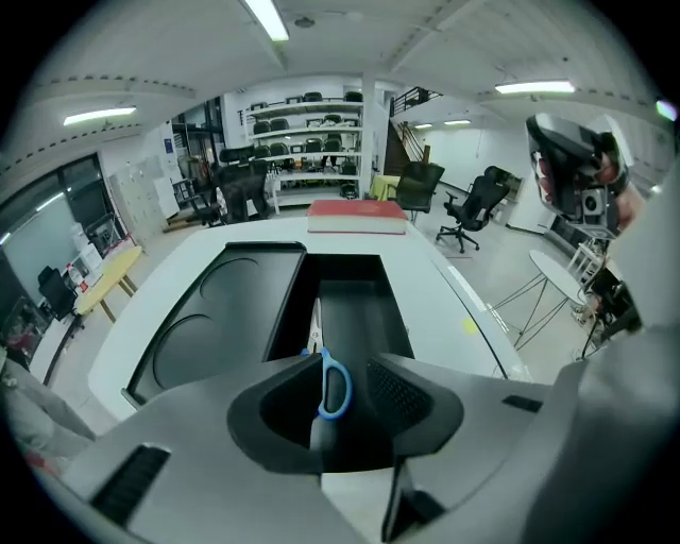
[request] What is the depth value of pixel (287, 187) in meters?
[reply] 3.6 m or so.
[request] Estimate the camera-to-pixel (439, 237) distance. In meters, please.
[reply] Maybe 2.2 m.
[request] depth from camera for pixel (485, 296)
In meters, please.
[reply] Approximately 1.4 m.
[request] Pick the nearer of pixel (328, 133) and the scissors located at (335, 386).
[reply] The nearer one is the scissors located at (335, 386).
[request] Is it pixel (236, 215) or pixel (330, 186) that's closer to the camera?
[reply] Pixel (236, 215) is the nearer one.
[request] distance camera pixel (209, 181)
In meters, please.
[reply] Somewhere near 4.6 m.
